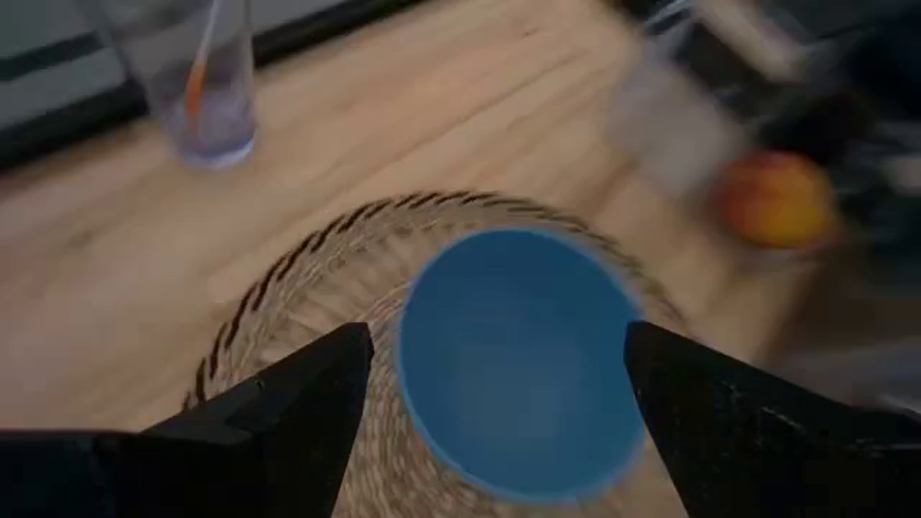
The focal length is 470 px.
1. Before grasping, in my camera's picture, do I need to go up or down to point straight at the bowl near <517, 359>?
down
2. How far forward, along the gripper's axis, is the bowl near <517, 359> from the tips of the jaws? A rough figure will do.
157 mm
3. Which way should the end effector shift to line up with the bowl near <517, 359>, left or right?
right
